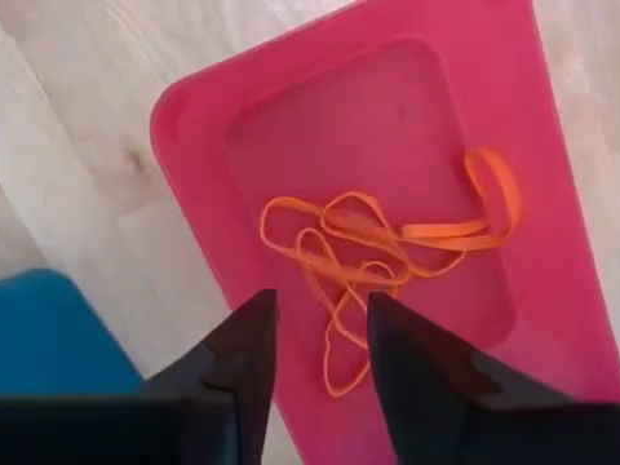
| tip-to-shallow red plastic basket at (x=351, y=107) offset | Right: 0.8 inches, up: 1.7 inches, forward: 4.3 inches. |
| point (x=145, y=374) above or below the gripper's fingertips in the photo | Below. |
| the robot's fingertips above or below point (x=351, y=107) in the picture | Below. |
